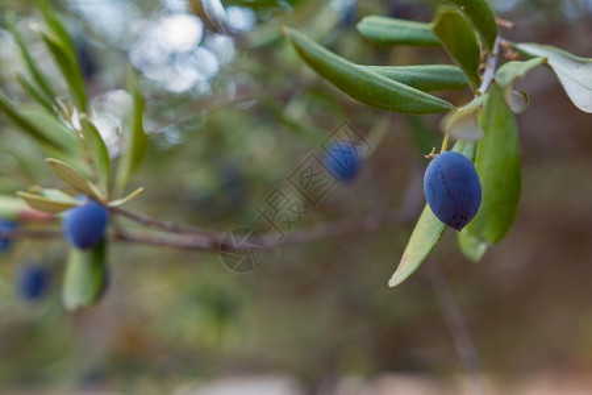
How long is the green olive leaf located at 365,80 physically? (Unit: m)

0.039 m

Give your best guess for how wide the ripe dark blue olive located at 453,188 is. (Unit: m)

0.012 m

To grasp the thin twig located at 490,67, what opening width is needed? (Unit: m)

0.002 m

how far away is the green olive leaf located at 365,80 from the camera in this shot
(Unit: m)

0.187 m

